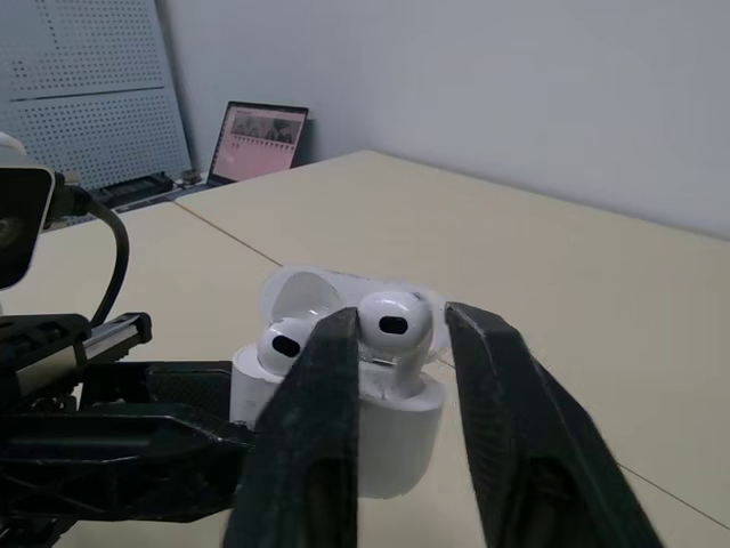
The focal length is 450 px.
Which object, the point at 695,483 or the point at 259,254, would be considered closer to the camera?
the point at 695,483

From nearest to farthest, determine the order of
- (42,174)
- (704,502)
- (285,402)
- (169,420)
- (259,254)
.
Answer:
(285,402), (169,420), (42,174), (704,502), (259,254)

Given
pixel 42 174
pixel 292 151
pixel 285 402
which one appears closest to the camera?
pixel 285 402

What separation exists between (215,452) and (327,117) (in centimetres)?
92.1

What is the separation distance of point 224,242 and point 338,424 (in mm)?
519

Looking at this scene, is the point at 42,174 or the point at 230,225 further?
the point at 230,225

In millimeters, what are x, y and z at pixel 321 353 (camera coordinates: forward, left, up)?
(76, 8, -13)

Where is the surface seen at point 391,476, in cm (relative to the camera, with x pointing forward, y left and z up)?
(10.8, -0.6, -4.8)

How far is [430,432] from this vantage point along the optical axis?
10.7 cm

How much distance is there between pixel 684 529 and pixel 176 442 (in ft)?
0.828

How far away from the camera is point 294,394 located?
0.219 feet

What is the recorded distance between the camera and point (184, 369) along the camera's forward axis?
14.2cm

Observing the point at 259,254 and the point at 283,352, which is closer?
the point at 283,352

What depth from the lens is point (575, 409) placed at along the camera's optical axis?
2.60 inches

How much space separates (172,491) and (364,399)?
1.76 inches

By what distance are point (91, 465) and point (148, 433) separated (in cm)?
1.2

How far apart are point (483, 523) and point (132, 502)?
0.072m

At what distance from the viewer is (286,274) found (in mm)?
121

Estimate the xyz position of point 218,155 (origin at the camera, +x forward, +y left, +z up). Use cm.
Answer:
(113.1, 37.7, 30.7)

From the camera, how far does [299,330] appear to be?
0.111 meters

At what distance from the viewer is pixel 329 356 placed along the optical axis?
0.075m

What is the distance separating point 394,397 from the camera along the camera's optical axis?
0.103 meters

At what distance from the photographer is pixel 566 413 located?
0.212ft
